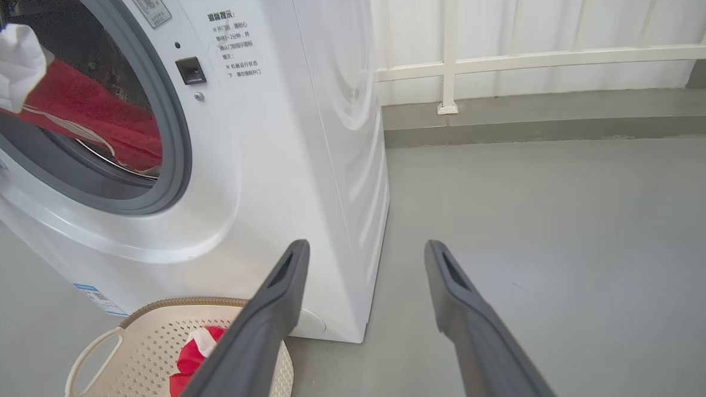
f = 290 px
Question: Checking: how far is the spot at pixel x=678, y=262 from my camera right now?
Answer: Looks like 0.529 m.

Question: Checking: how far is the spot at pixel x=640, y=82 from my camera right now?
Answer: Looks like 1.031 m.

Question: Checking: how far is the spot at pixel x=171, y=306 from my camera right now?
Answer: Looks like 0.478 m.

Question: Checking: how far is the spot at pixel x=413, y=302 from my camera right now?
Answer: Looks like 0.566 m.

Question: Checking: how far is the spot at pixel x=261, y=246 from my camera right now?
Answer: Looks like 0.369 m.

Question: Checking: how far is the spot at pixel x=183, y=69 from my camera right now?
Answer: Looks like 0.270 m.

